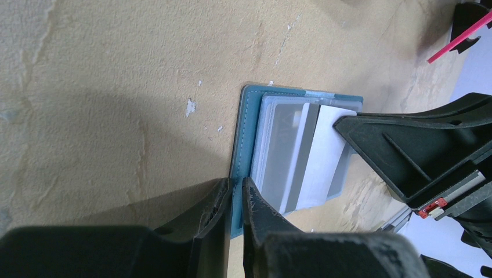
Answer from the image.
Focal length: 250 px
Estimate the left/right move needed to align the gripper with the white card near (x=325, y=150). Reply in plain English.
2.8 inches right, roughly.
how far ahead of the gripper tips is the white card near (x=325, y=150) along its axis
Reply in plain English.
About 2.0 inches, forward only.
